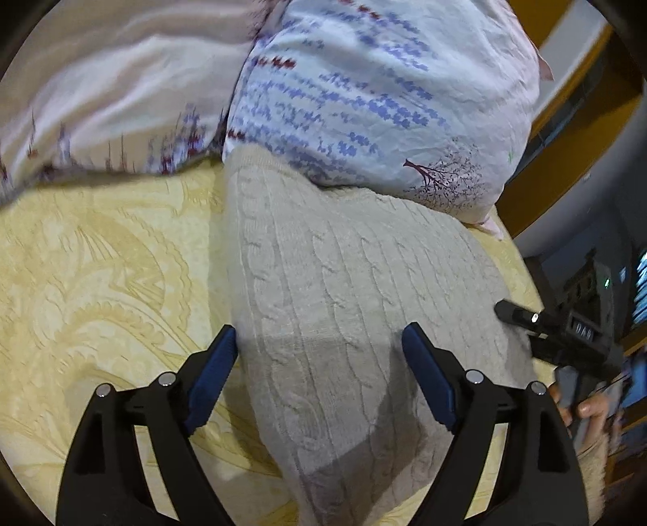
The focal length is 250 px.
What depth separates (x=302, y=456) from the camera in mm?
78

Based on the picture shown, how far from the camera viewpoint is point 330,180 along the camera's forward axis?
0.204 meters

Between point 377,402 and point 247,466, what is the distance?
7.7cm

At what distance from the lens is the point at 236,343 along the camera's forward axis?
107 mm

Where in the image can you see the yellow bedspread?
(101,263)

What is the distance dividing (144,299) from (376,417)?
137 millimetres

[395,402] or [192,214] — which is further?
[192,214]

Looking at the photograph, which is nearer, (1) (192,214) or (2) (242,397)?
(2) (242,397)

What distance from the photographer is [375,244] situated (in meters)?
0.158

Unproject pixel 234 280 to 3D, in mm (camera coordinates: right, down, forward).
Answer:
(-42, 7, 116)

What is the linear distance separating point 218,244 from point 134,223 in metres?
0.066

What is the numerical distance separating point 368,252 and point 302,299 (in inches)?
2.25

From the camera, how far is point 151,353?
105 mm

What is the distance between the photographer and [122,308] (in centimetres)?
10.8

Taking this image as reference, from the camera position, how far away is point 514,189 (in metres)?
1.189

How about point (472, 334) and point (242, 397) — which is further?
point (472, 334)

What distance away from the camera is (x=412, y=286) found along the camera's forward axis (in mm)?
149

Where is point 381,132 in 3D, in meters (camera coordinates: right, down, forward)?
(0.048, -0.108, 0.179)

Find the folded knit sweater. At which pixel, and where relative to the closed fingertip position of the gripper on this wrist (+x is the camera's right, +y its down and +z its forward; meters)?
[363,324], offset (0.020, -0.006, -0.013)
